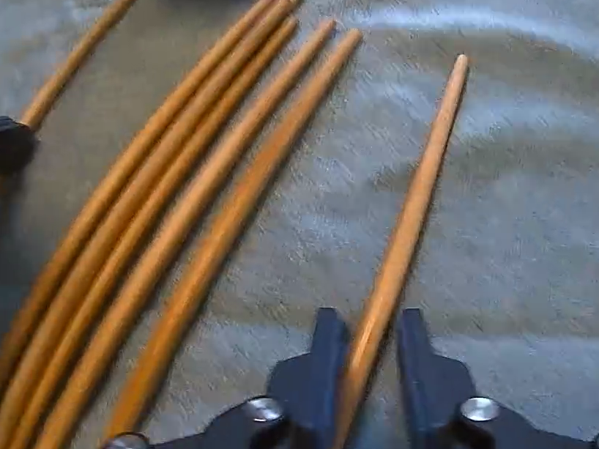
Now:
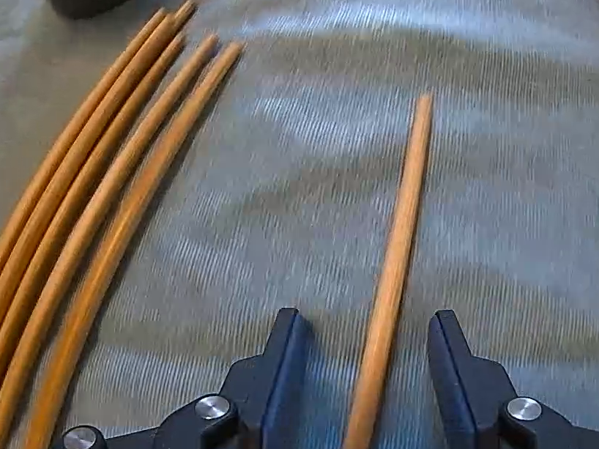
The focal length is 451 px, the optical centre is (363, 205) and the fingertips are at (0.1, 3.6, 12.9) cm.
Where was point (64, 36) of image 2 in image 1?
[160, 11]
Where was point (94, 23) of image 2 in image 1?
out of view
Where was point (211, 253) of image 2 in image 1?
[343, 223]
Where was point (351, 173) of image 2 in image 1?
[476, 159]
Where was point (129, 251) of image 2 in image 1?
[250, 220]
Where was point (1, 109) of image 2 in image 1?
[88, 82]
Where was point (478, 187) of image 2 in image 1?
[585, 180]
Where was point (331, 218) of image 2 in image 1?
[460, 198]
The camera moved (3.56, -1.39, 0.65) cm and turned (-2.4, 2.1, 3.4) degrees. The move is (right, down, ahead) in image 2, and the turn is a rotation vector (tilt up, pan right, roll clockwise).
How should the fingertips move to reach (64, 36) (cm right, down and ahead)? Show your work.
Match in image 1: (160, 11)
Lens distortion: too large to triangulate
Depth ≈ 17.3 cm
Right of the camera ≈ -14.6 cm
Down from the camera ≈ -8.2 cm
From the fingertips = (right, down, depth) − fingertips = (-14.6, -8.2, 17.3) − (0.1, 3.6, 12.9) = (-14.7, -11.8, 4.4) cm
If I closed now, would that point be between the fingertips? no
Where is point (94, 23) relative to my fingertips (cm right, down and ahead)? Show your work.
Match in image 1: out of view, so can't triangulate
Depth ≈ 17.5 cm
Right of the camera ≈ -12.9 cm
Down from the camera ≈ -8.7 cm
From the fingertips = (right, down, depth) − fingertips = (-12.9, -8.7, 17.5) − (0.1, 3.6, 12.9) = (-13.0, -12.3, 4.6) cm
If I closed now, would that point be between the fingertips? no
